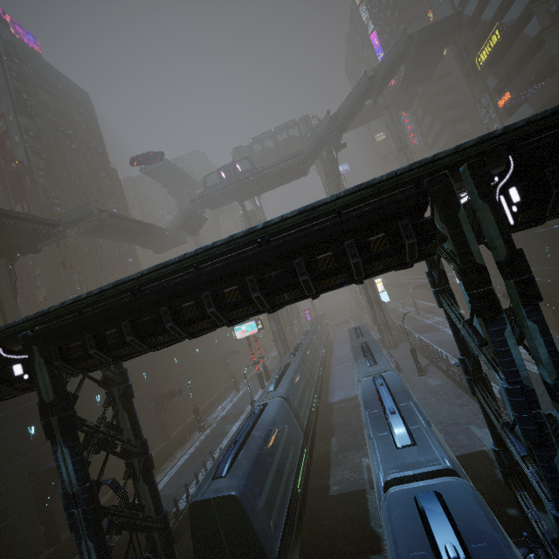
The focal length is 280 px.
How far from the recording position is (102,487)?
22578mm

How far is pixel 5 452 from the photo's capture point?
17703mm

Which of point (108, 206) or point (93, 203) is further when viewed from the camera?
point (108, 206)

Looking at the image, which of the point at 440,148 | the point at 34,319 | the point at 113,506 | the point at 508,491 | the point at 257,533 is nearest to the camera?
the point at 34,319

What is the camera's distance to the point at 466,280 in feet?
22.3

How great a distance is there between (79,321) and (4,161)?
45877 mm

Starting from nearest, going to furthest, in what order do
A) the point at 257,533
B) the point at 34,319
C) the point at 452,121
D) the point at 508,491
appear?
1. the point at 34,319
2. the point at 257,533
3. the point at 508,491
4. the point at 452,121

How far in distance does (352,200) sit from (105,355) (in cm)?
847

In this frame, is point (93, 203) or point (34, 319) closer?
point (34, 319)

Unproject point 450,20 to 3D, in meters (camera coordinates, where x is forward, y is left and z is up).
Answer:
(37.22, -22.74, 34.49)

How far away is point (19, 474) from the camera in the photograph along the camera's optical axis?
1788 centimetres

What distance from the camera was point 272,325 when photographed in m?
38.4

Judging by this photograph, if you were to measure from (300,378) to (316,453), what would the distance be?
5.53 meters

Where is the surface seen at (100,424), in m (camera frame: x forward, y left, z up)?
(11.02, 7.04, -5.70)

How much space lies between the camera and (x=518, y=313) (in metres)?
6.70

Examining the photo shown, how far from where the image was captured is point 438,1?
137 ft

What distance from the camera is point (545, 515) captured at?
33.0ft

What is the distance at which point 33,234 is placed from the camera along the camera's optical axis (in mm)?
25516

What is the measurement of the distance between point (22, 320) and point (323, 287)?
830 centimetres

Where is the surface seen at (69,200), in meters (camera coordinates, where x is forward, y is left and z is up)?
(42.59, 32.01, 12.05)

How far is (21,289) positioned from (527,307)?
47792 mm

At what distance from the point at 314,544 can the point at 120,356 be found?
1284cm

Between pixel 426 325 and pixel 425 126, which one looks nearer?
pixel 426 325
